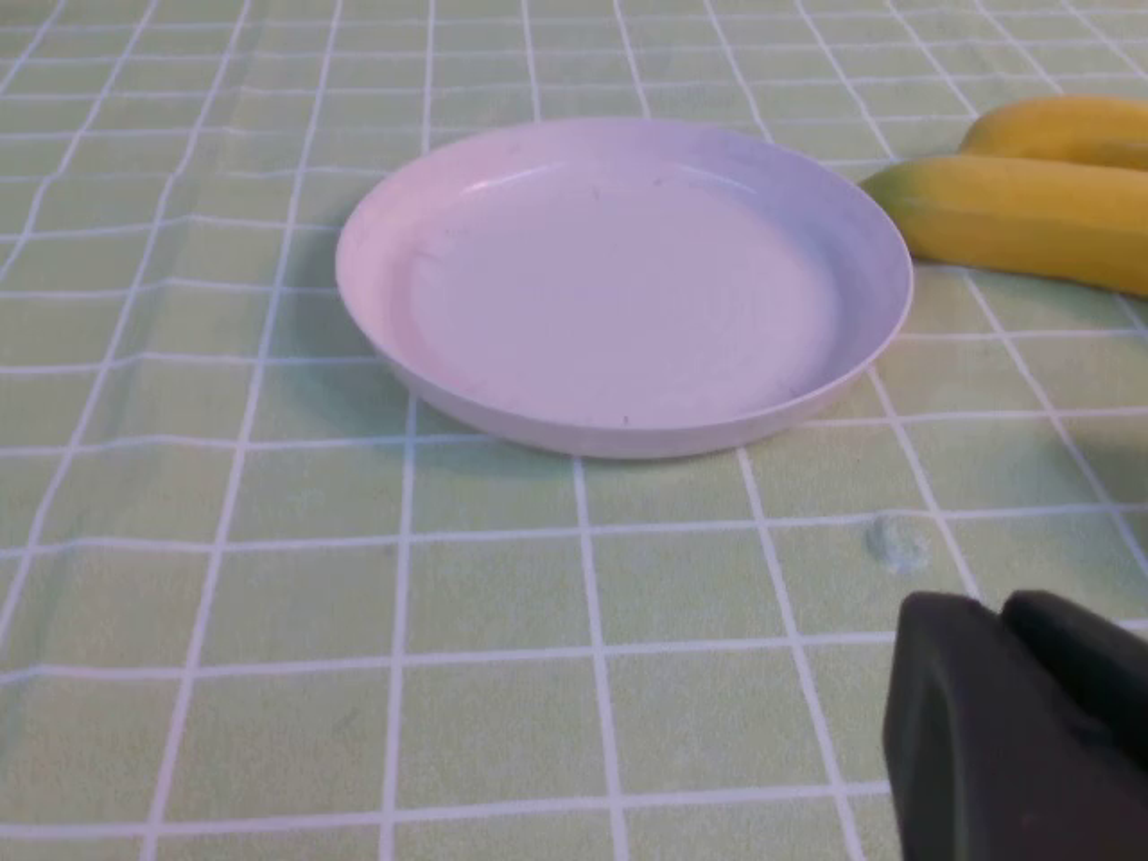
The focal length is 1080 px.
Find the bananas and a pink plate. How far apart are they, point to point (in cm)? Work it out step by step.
Bananas: at (1032, 216), depth ~ 38.3 cm
Pink plate: at (619, 289), depth ~ 39.1 cm
Offset in the image plane ~ 14.6 cm
Depth offset = 39.1 - 38.3 = 0.8 cm
Distance = sqrt(offset in the image plane**2 + depth offset**2) = sqrt(14.6**2 + 0.8**2) = 14.6 cm
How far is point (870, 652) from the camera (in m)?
0.275
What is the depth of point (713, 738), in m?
0.256
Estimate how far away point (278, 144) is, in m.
0.479
